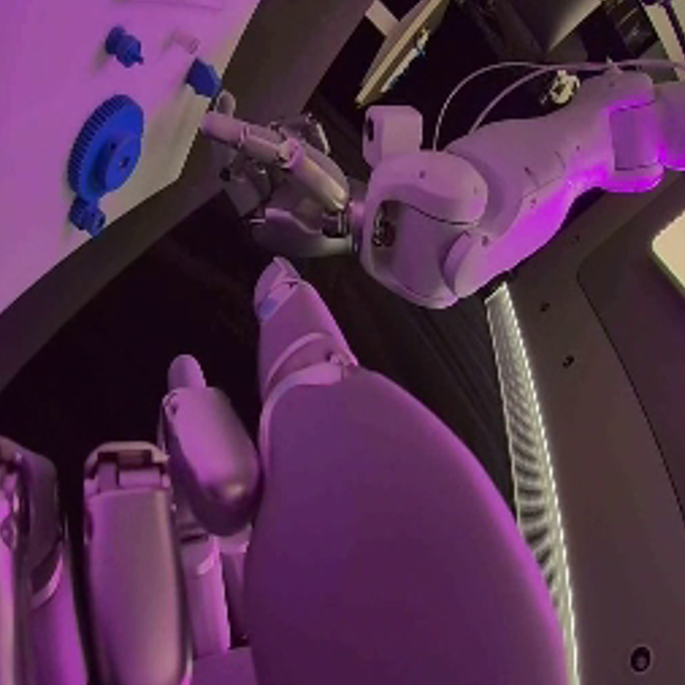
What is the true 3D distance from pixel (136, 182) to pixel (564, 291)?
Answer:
approx 9.2 ft
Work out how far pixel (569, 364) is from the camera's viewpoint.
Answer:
Around 6.7 ft.
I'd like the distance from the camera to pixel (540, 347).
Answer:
Roughly 7.6 ft from the viewpoint.
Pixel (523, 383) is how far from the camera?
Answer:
Estimated at 7.4 ft.
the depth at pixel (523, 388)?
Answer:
Somewhere near 7.3 ft.
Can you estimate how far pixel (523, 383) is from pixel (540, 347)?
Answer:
It's about 0.8 ft.
